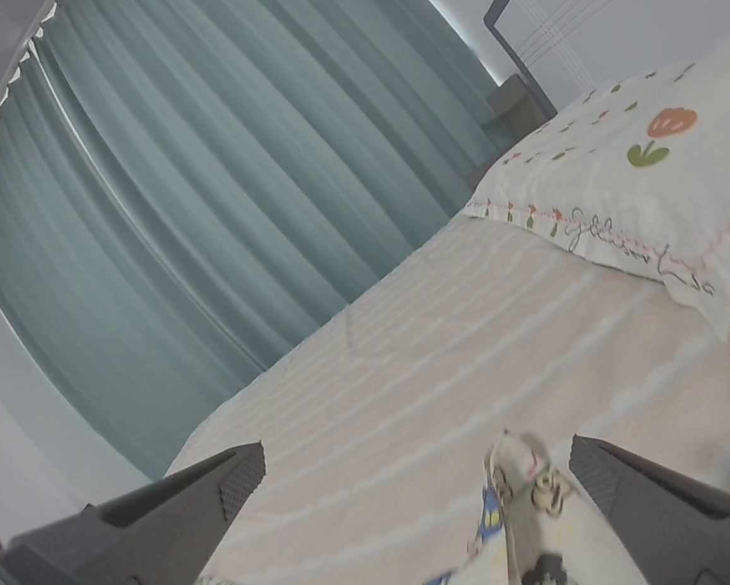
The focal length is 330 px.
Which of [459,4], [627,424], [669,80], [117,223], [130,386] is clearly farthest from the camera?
[130,386]

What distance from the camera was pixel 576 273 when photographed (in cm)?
31.3

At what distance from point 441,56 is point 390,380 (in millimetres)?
1309

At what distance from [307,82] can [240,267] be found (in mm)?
842

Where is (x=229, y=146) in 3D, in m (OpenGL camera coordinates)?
(-0.592, 0.613, -1.296)

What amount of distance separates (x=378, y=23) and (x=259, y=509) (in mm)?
1568

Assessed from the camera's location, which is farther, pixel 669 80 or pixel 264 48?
pixel 264 48

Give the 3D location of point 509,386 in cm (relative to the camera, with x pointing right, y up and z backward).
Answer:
(13.0, -8.6, -27.3)

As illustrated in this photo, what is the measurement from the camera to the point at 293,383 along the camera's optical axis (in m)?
0.841

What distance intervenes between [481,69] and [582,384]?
4.391 ft

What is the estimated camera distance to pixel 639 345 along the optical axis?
0.189 metres

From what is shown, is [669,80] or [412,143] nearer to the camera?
[669,80]

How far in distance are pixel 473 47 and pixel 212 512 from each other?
146.3 cm

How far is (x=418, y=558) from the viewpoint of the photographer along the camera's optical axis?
7.77 inches

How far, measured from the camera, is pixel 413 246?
53.72 inches

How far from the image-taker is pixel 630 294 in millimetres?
228

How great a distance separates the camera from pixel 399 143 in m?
1.258

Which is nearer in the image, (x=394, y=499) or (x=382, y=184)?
(x=394, y=499)

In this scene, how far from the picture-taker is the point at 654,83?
0.298 metres

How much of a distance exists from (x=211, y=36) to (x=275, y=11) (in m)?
0.302

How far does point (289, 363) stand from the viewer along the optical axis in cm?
106.5

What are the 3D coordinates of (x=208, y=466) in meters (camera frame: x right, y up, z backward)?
(-0.040, -0.043, -0.073)

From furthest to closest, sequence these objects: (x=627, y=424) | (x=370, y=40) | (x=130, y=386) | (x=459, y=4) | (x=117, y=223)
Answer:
(x=130, y=386), (x=117, y=223), (x=370, y=40), (x=459, y=4), (x=627, y=424)
